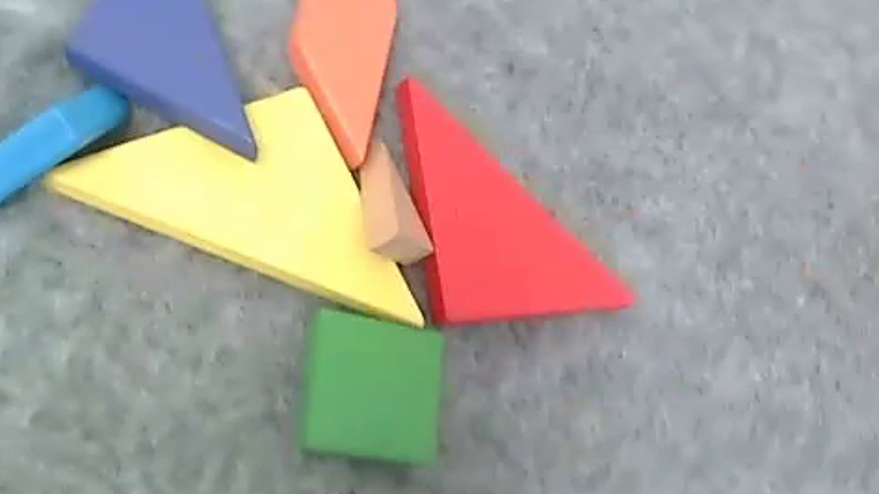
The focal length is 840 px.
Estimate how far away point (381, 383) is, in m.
0.215
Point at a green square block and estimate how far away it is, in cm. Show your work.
Position in the image: (370, 387)
Edges: (365, 459), (379, 322)
Apparent size = √((379 − 365)² + (459 − 322)²) = 138 px
True size ≈ 3.5 cm
Distance = focal length × true size / apparent size = 840 × 3.5 / 138 = 21.3 cm
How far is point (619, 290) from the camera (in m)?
0.259
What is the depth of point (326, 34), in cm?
22.3
